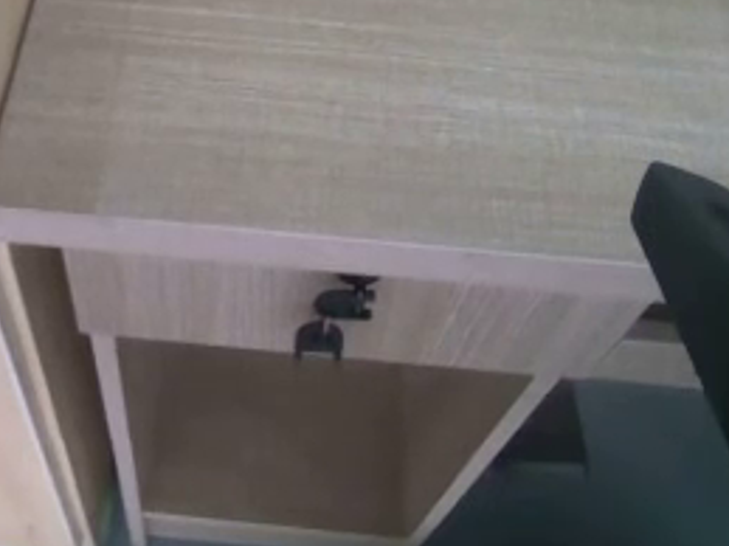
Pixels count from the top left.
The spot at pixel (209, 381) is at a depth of 0.993 m.
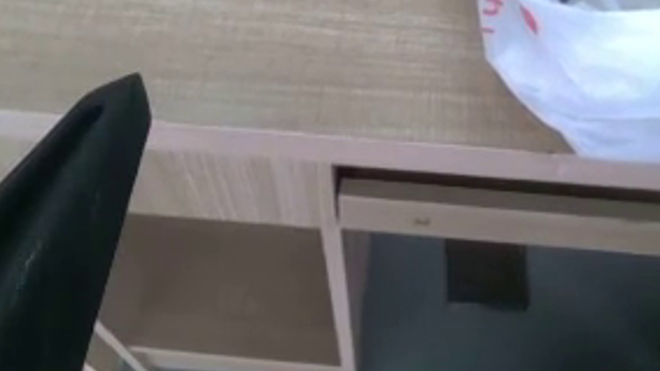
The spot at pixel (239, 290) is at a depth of 0.996 m.
